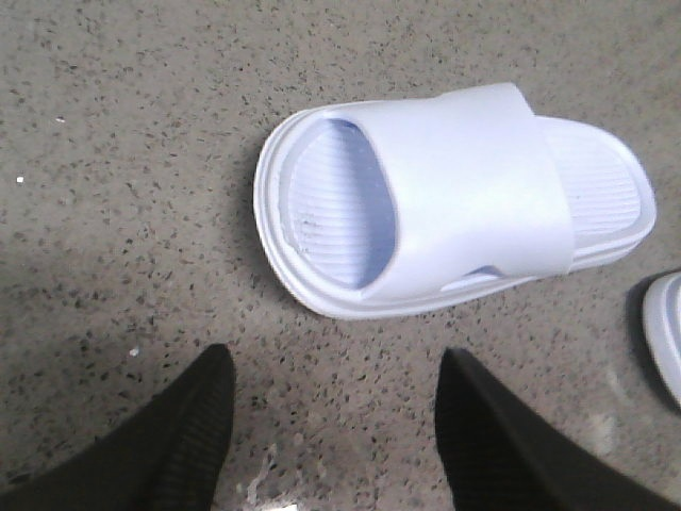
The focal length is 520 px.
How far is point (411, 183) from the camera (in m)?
0.20
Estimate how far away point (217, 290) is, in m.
0.20
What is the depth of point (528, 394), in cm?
25.0
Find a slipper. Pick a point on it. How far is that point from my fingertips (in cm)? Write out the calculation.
Where the fingertips would meet: at (339, 383), depth: about 11.6 cm
Slipper: at (408, 207), depth: about 19.4 cm
Ahead = object depth - fingertip depth = 19.4 - 11.6 = 7.8 cm
Right of the fingertips: about 2.5 cm
Down from the fingertips: about -4.3 cm
Distance = sqrt(ahead^2 + right^2 + down^2) = sqrt(7.8^2 + 2.5^2 + (-4.3)^2) = 9.3 cm
